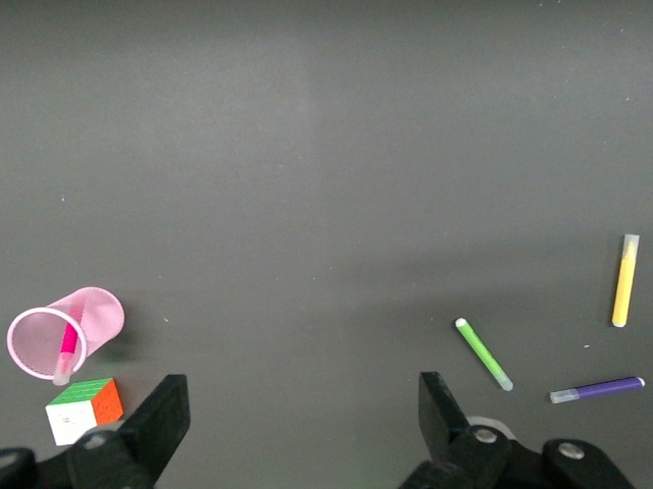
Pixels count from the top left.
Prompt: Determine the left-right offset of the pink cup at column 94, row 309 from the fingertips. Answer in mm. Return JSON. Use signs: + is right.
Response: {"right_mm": -293}

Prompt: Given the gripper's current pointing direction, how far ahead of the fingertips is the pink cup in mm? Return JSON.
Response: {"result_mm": 337}

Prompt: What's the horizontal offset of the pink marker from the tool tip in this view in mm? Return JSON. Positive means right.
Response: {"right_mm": -299}

